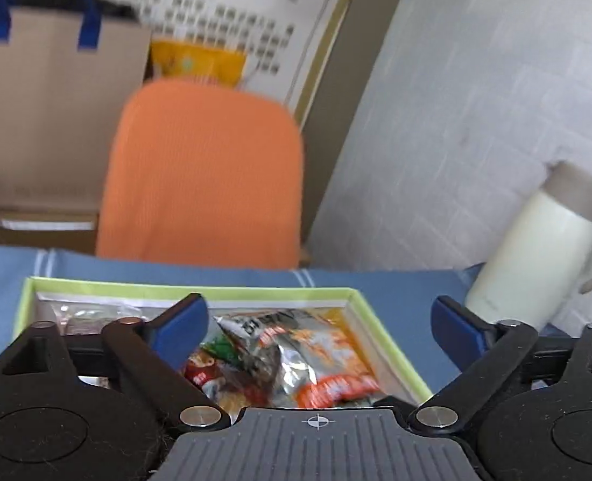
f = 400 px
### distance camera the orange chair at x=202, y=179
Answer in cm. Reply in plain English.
About 68.4cm from the camera.

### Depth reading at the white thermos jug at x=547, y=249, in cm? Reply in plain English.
Estimated at 45.2cm.

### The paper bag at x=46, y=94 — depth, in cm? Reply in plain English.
It's about 59.5cm away.

